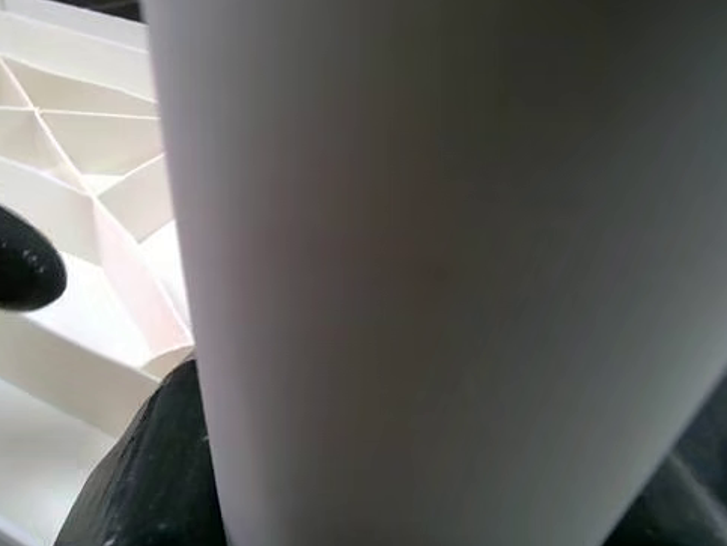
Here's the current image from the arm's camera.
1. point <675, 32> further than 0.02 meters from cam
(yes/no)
yes
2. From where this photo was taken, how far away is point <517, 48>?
0.039 meters
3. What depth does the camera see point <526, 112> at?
0.041 meters
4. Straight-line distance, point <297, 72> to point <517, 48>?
0.014 meters
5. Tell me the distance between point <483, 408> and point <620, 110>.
0.026 meters
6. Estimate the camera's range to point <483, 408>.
0.052 meters
